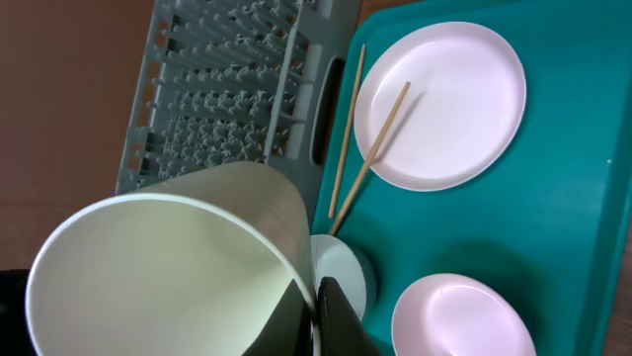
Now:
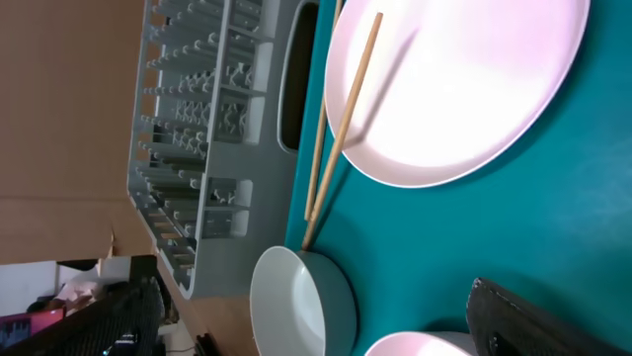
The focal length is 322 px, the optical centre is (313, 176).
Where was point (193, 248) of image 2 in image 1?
hidden
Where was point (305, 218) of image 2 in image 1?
[329, 216]
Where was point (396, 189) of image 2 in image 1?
[411, 192]
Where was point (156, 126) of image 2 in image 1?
[150, 134]
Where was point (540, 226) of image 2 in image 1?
[502, 212]
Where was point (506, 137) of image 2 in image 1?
[483, 162]
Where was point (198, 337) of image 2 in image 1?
hidden
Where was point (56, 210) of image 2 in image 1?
[31, 215]
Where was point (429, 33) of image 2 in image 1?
[432, 95]
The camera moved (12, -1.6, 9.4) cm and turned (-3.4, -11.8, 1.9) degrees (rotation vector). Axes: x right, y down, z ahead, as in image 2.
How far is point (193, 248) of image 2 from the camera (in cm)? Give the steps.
Match in image 1: hidden, so can't triangulate
Depth by eye: about 43.6 cm
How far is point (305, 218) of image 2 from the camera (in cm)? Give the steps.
Match in image 1: (329, 216)
Lens distortion: small
Corrected for the turn = (329, 216) rotated by (3.4, 11.8, -1.9) degrees = (398, 196)
Shift in x = 398 - 305 = 93 px
Pixels from centre = 398 - 313 = 85 px
Depth = (focal length * move right - pixels from centre * move ahead) / shift = (322 * 12 - 85 * 9.4) / 93 = (3864 - 799) / 93 = 3065 / 93 = 33.0 cm
